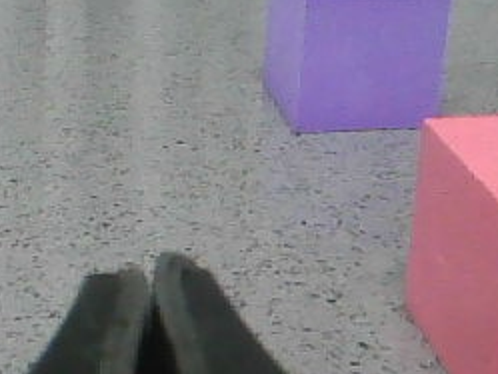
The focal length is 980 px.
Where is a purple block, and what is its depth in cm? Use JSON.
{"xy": [355, 41], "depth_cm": 39.6}
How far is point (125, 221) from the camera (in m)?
0.34
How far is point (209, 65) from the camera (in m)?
0.49
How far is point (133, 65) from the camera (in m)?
0.49
